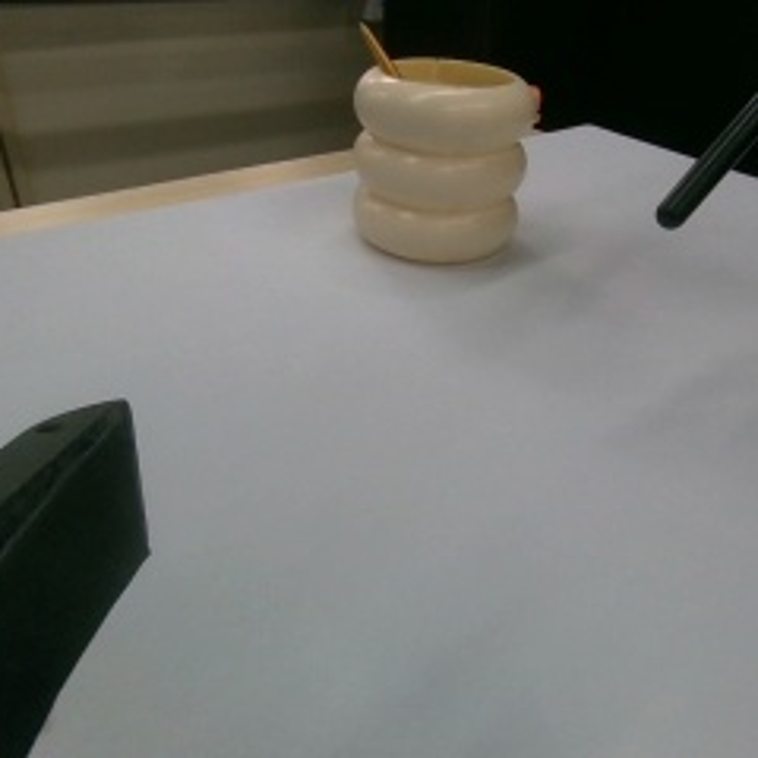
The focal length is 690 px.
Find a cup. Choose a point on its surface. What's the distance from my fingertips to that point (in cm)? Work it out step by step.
Where the fingertips would meet: pixel (456, 425), depth: about 11.4 cm
Cup: pixel (446, 115), depth: about 35.5 cm
Forward = object depth - fingertip depth = 35.5 - 11.4 = 24.1 cm
Right of the fingertips: about 1.6 cm
Down from the fingertips: about -14.5 cm
Total distance = sqrt(forward^2 + right^2 + down^2) = sqrt(24.1^2 + 1.6^2 + (-14.5)^2) = 28.2 cm
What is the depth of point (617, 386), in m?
0.315
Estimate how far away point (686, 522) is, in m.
0.246
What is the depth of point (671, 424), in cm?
29.3
